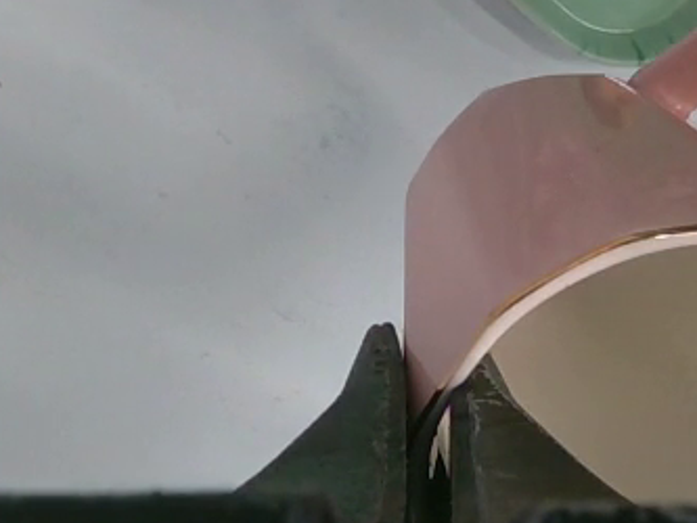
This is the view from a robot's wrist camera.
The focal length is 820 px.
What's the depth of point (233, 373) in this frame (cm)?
About 37 cm.
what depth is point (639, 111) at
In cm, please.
13 cm or so.
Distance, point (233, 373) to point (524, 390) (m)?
0.22 m or so.
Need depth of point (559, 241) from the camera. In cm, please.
I'd say 10 cm.
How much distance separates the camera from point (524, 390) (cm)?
About 17 cm.
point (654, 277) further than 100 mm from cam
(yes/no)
Yes
